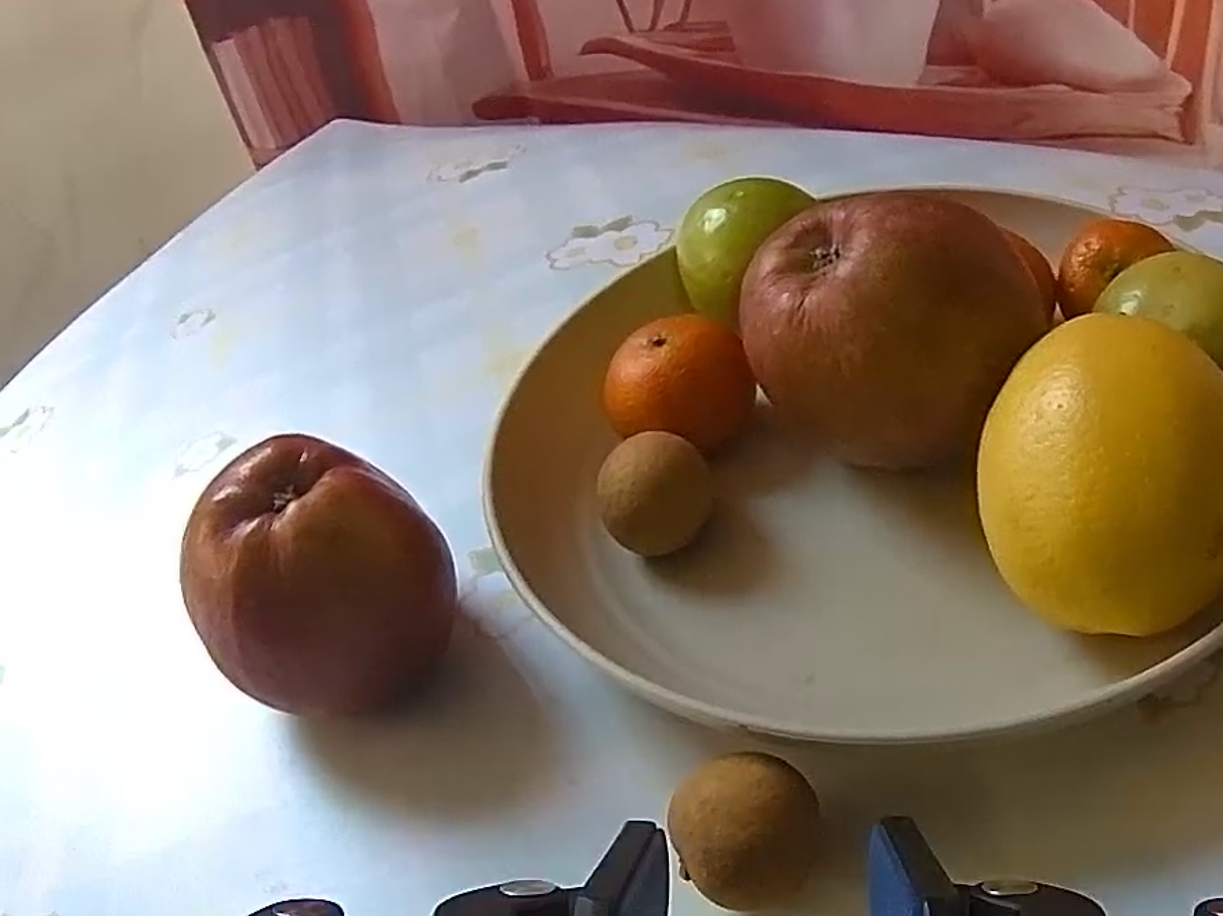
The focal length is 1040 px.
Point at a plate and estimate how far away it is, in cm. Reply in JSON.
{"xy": [839, 603], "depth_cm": 22.1}
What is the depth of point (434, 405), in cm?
30.6
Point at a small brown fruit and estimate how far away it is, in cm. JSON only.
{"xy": [740, 815], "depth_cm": 17.2}
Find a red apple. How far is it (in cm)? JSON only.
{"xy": [317, 578], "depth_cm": 19.3}
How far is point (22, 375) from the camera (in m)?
0.41
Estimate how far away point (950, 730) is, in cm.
16.9
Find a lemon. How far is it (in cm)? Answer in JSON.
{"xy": [1115, 478], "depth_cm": 17.1}
